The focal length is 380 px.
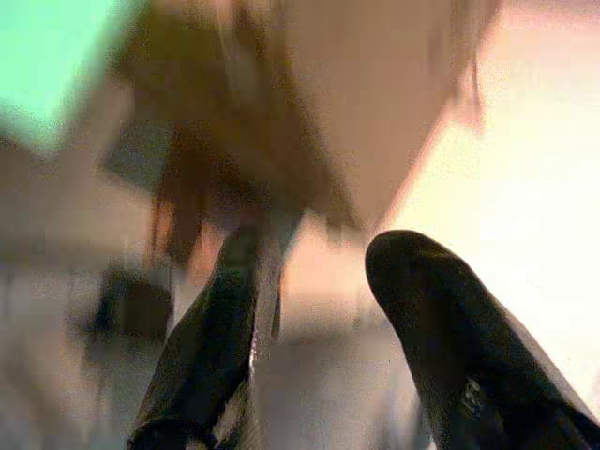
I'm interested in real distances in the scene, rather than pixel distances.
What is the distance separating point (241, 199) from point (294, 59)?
61.9 cm

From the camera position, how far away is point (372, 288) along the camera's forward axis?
0.337 ft

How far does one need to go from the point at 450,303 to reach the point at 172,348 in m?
0.05

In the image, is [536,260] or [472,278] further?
[536,260]

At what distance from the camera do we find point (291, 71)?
0.27m

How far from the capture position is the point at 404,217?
668 mm

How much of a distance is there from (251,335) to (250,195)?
2.606 feet

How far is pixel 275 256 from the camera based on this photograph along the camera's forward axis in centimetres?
10.0

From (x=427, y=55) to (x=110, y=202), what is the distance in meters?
0.74

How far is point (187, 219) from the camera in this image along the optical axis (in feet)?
2.94

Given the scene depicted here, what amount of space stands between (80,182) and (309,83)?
29.70 inches

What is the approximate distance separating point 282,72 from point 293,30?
30 mm

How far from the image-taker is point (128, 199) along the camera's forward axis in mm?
871

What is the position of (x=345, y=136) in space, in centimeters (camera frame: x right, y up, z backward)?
(4.7, 8.9, -39.9)

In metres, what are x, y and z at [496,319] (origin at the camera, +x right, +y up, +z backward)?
(0.033, -0.017, -0.064)

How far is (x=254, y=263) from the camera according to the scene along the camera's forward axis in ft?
0.25

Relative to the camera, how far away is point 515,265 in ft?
1.96

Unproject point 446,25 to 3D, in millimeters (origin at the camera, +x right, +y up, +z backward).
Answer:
(172, 231, -442)

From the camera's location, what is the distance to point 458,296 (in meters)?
0.07
